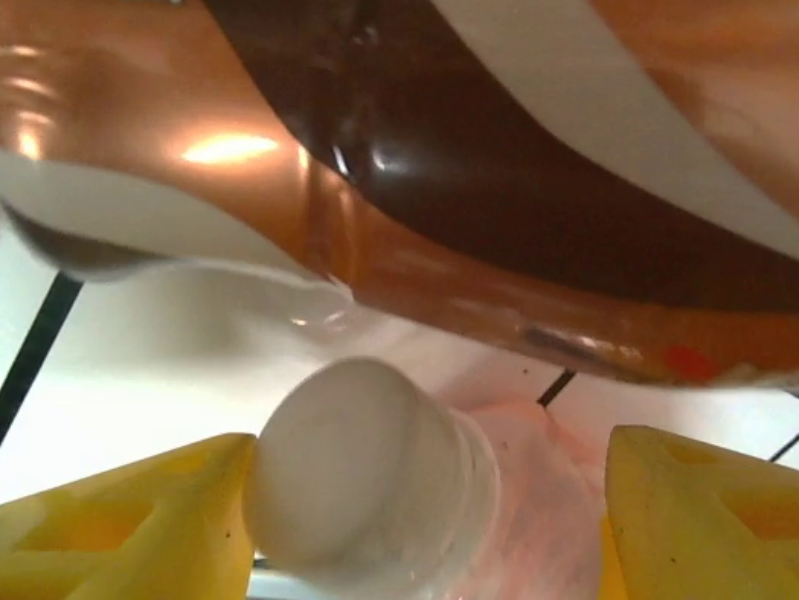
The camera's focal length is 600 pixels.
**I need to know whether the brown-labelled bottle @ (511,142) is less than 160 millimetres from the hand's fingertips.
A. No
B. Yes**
B

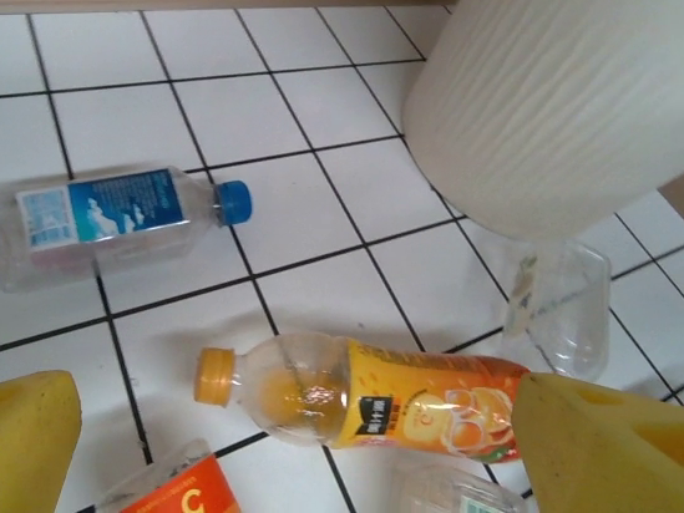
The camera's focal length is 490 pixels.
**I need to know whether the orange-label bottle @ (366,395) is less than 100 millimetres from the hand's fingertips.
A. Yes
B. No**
B

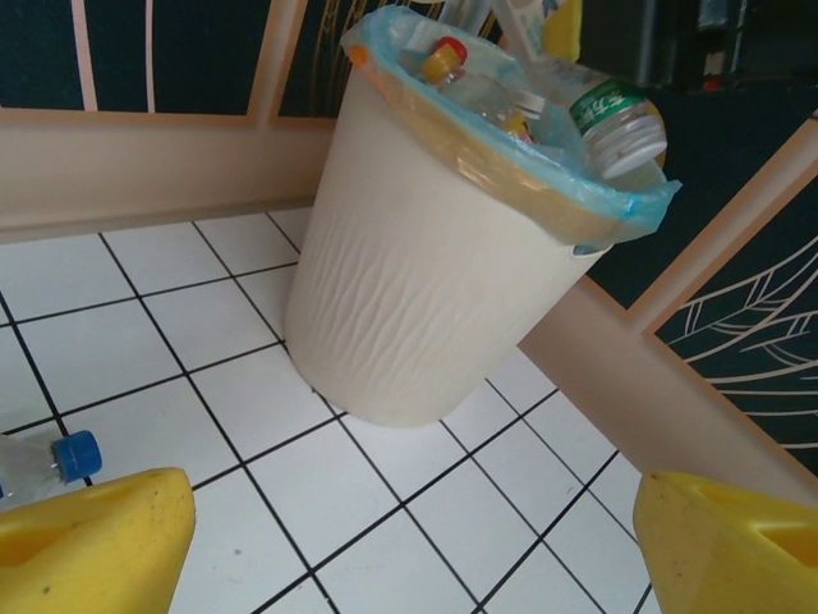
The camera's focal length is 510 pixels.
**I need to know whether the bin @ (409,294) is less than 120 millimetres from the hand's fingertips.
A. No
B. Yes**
A

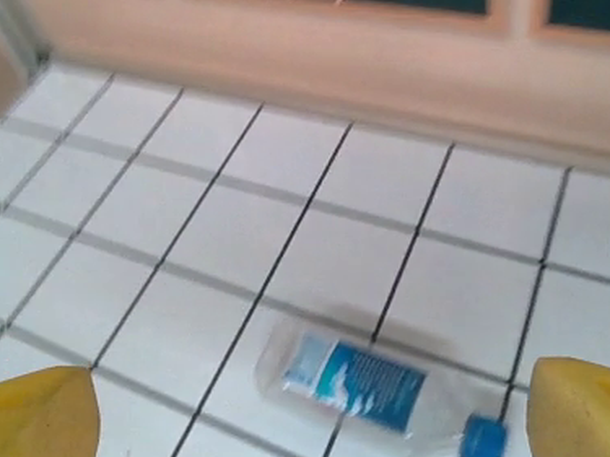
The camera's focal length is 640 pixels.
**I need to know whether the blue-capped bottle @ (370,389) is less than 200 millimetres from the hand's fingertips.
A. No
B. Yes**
A

